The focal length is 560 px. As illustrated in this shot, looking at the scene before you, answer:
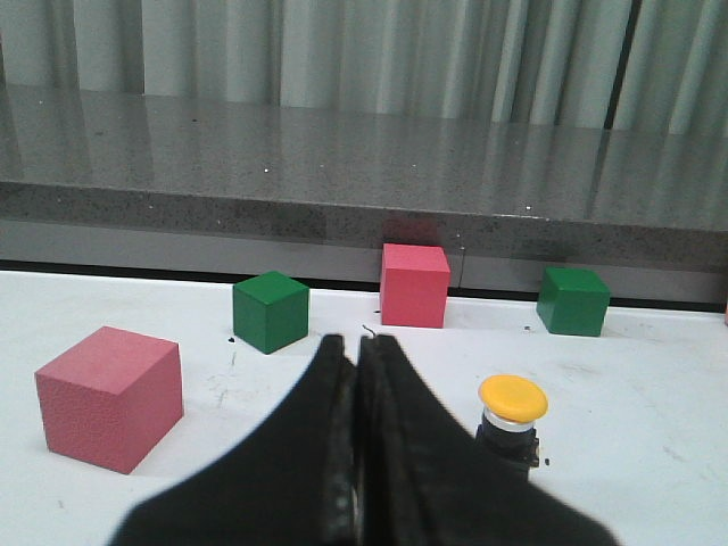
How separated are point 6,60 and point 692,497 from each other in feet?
4.302

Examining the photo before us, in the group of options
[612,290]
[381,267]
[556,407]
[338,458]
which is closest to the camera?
[338,458]

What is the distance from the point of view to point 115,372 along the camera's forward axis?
33.8 centimetres

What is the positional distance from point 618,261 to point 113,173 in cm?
54.1

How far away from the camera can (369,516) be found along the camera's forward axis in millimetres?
84

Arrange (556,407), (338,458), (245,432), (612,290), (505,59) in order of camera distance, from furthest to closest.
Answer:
(505,59)
(612,290)
(556,407)
(245,432)
(338,458)

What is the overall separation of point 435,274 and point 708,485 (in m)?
0.250

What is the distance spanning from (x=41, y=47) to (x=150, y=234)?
79.3cm

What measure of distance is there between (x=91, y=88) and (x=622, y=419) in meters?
1.132

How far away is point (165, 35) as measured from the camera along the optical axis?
43.59 inches

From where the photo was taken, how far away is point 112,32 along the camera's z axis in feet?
3.653

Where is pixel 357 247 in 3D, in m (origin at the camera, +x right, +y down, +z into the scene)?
(-0.007, 0.000, 0.579)

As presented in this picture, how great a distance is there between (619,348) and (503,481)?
19.99 inches

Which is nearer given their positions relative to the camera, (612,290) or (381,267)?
(381,267)

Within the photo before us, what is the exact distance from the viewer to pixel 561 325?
53.4 cm

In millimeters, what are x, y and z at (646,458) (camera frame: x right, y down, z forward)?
(192, 144, 384)

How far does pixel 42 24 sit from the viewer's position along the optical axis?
3.647 ft

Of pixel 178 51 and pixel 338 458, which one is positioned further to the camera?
pixel 178 51

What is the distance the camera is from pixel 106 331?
37.8 centimetres

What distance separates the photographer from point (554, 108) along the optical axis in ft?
3.832

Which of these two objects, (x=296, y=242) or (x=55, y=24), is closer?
(x=296, y=242)

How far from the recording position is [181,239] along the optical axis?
0.579 meters

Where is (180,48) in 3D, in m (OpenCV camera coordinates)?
(-0.369, -0.398, 1.123)
